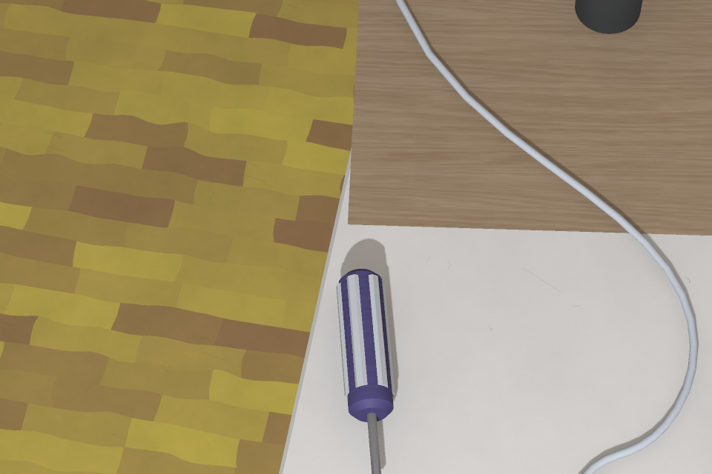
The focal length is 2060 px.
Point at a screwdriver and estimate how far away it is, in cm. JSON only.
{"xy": [366, 352], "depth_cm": 92.7}
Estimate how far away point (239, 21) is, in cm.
197.3
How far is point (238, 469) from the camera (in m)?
1.722
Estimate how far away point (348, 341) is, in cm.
93.4
